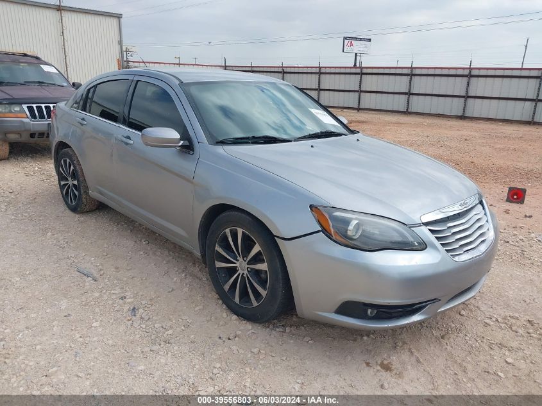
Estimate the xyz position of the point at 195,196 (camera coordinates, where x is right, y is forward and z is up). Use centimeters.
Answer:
(-53, 295, 4)

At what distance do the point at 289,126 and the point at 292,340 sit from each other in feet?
5.48

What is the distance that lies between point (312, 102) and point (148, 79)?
4.97 feet

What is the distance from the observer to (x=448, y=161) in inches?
332

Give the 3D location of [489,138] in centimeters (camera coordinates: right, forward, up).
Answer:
(629, 1223, 186)

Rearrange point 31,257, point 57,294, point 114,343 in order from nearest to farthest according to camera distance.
point 114,343
point 57,294
point 31,257

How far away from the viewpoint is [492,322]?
115 inches

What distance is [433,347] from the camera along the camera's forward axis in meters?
2.65

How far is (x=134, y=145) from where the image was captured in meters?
3.53

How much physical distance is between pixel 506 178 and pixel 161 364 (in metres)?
6.61

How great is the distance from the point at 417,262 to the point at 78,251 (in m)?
3.00

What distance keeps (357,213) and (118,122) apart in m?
2.51

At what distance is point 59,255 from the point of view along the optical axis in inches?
148

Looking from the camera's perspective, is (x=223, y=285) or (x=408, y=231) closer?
(x=408, y=231)

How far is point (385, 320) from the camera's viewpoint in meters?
2.33

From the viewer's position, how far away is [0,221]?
454 cm

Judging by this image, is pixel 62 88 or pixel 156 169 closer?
pixel 156 169

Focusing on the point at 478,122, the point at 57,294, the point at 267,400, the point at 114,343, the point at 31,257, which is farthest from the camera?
the point at 478,122

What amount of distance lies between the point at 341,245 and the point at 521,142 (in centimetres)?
1151

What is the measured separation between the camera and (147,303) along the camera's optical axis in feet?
10.1

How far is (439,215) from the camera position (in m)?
2.44

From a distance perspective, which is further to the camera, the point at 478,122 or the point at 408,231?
the point at 478,122

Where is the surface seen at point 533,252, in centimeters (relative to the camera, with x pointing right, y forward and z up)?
(250, 404, -47)
